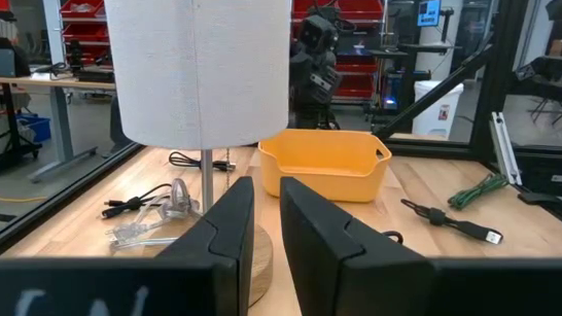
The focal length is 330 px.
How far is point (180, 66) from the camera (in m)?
0.237
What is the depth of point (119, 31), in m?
0.252
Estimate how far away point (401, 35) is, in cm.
441.2
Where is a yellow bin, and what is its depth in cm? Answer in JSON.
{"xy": [335, 159], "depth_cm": 62.8}
